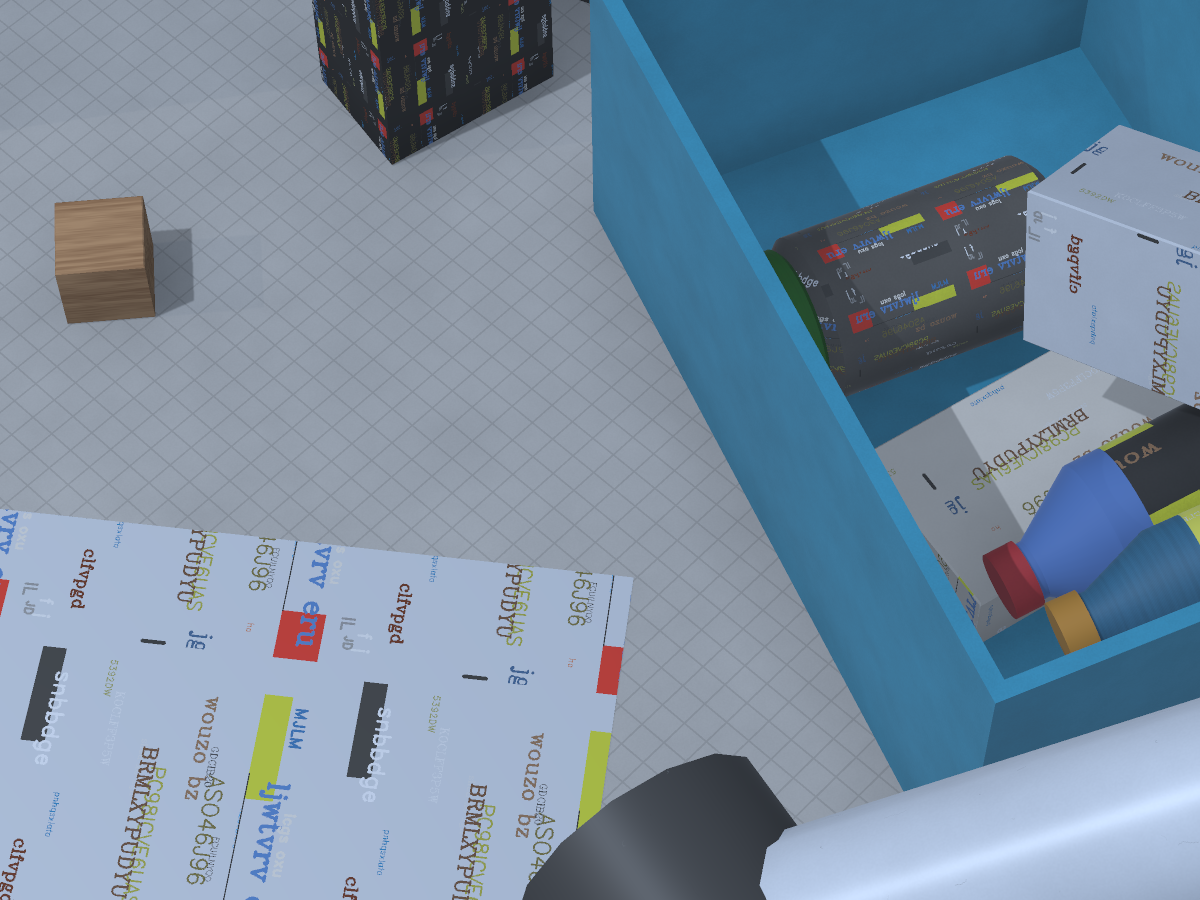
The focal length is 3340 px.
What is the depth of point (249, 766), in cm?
141.7
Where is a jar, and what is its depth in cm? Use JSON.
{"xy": [913, 274], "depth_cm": 145.7}
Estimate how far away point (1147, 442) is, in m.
1.38
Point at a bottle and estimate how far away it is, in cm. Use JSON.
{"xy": [1100, 510], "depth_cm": 136.3}
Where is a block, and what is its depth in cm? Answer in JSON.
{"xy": [104, 259], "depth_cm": 150.7}
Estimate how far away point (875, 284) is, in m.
1.45
